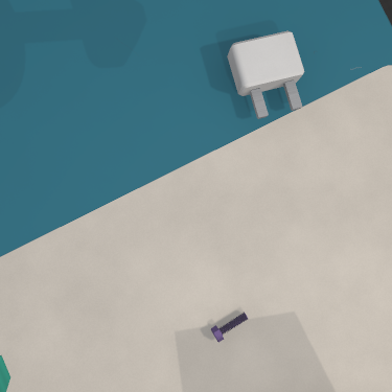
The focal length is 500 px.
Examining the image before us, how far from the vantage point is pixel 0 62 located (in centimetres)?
30.0

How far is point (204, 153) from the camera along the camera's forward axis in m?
0.304

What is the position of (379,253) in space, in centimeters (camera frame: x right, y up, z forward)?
(11.2, -3.5, 30.6)

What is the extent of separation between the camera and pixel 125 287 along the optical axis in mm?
291

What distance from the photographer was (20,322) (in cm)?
28.4

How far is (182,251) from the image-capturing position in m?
0.296

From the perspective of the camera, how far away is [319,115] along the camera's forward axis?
0.313 meters

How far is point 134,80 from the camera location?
0.306 metres

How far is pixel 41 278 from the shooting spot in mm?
288

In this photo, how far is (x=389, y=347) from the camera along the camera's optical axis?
300 millimetres
